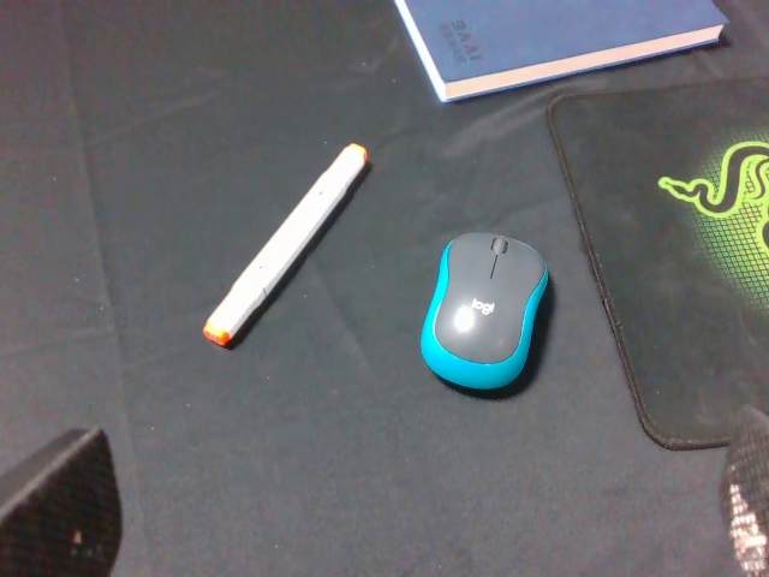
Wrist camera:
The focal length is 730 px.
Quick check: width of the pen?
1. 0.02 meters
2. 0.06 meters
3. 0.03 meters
1. 0.02 meters
